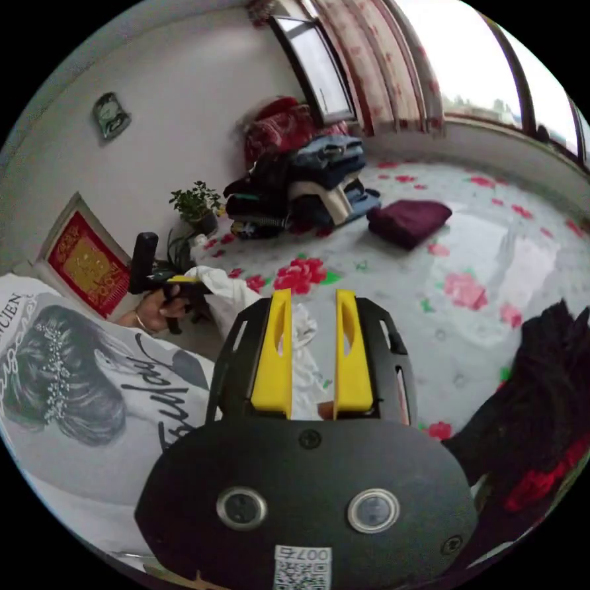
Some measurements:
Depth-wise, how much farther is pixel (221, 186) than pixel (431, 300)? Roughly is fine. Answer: The depth of pixel (221, 186) exceeds that of pixel (431, 300) by 132 centimetres.
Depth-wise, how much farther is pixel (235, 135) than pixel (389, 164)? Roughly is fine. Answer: The depth of pixel (235, 135) exceeds that of pixel (389, 164) by 22 centimetres.
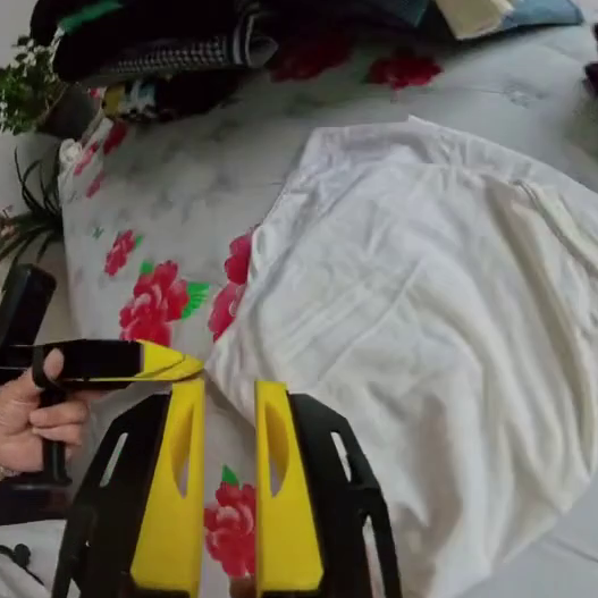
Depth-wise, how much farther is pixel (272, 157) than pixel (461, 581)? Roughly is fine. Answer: The depth of pixel (272, 157) exceeds that of pixel (461, 581) by 24 centimetres.
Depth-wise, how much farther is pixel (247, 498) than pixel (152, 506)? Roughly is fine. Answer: The depth of pixel (247, 498) exceeds that of pixel (152, 506) by 16 centimetres.
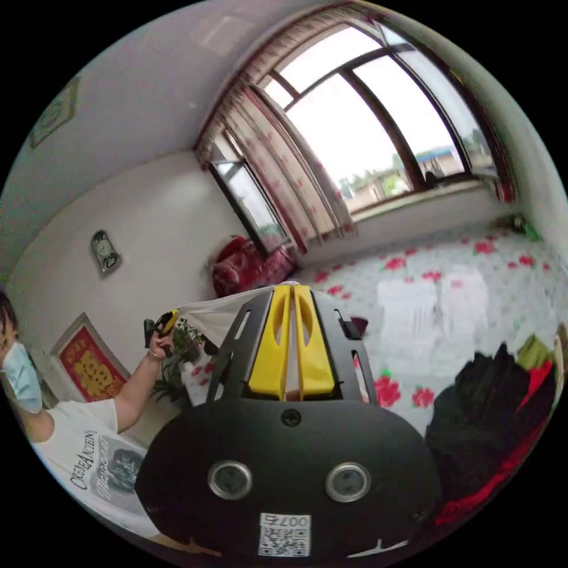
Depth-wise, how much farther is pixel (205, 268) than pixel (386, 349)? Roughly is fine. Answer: The depth of pixel (205, 268) exceeds that of pixel (386, 349) by 154 centimetres.
